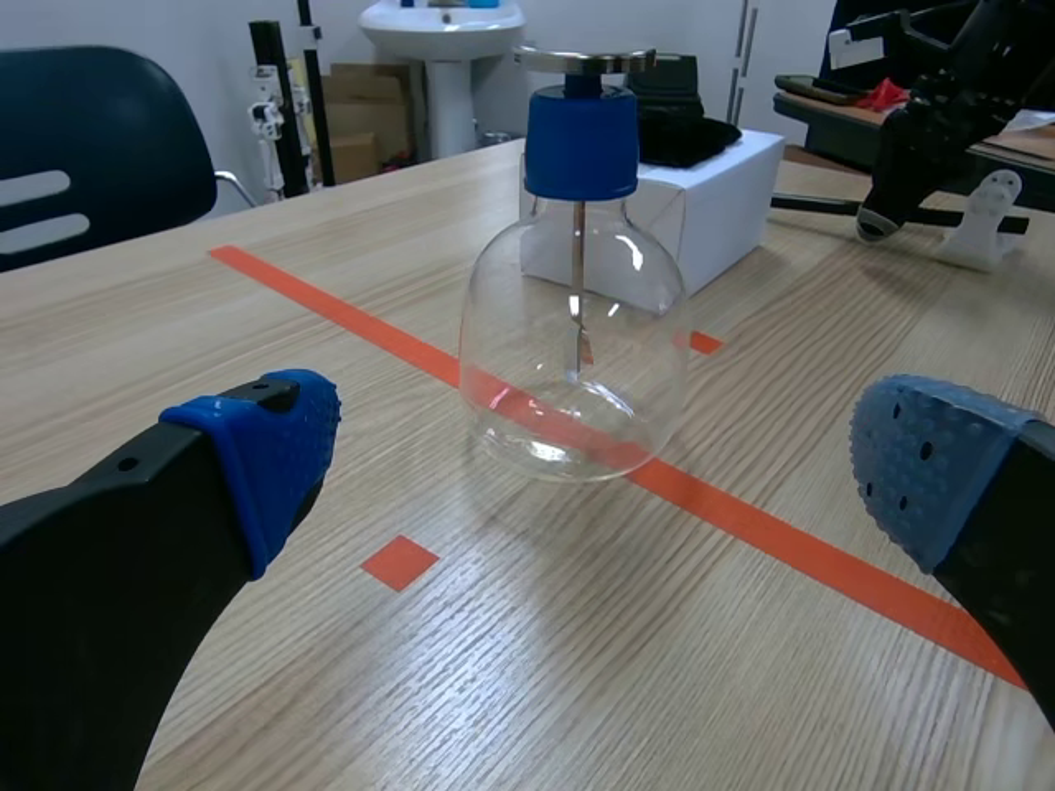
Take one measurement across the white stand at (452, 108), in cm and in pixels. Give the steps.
Physical span ≈ 15.6 cm
Endpoints: (428, 110), (473, 107)
Span in pixels = √((473 − 428)² + (110 − 107)²) = 45 px
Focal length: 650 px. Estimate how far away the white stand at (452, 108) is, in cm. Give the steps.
Depth = focal length × physical span / span in pixels = 650 × 15.6 / 45 = 225.3 cm
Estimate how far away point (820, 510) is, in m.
0.26
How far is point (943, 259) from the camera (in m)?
0.47
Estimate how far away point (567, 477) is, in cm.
25.0
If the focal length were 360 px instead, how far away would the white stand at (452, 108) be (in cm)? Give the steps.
Depth = focal length × physical span / span in pixels = 360 × 15.6 / 45 = 124.8 cm
